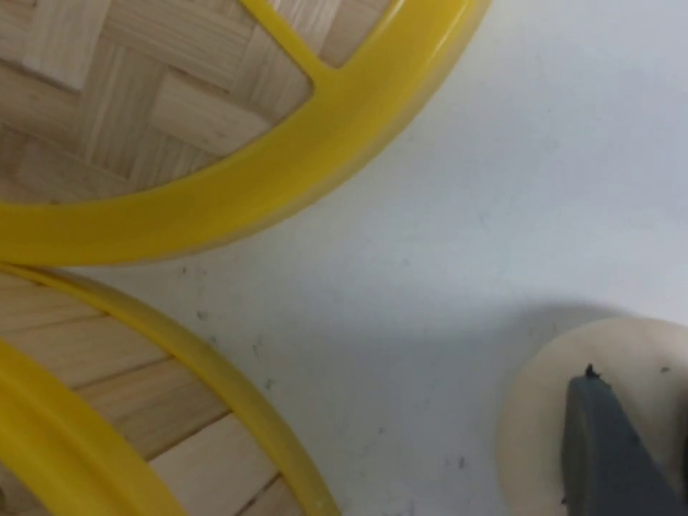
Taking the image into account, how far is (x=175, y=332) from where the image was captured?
158mm

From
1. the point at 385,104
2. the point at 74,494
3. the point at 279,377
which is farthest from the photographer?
the point at 279,377

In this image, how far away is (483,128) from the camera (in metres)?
0.148

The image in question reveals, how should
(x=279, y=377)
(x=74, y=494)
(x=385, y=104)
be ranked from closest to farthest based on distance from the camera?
1. (x=74, y=494)
2. (x=385, y=104)
3. (x=279, y=377)

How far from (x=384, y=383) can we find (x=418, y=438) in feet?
0.050

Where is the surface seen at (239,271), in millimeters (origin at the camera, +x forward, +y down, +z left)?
(161, 3, 25)

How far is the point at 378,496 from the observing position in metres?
0.153

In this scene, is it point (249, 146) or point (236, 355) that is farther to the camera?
point (236, 355)

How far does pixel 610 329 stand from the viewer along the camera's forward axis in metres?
0.124

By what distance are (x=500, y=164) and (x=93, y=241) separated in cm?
9.4

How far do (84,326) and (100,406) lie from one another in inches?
1.18

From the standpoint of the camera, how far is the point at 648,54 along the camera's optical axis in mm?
140

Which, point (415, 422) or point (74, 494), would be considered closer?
point (74, 494)

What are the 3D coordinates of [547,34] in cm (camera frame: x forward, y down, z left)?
(14.5, -5.1, -4.6)

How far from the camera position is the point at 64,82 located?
0.147 meters

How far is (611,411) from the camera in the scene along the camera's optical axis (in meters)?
0.095

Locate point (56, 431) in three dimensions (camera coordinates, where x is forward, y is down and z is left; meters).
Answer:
(0.106, 0.027, 0.045)

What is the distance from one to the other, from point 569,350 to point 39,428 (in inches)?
3.70

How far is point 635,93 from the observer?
0.461 ft

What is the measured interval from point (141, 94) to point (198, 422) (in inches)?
2.77

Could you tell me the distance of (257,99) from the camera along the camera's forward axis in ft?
0.458

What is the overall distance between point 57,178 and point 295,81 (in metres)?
0.060

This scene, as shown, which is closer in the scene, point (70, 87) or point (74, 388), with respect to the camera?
point (74, 388)
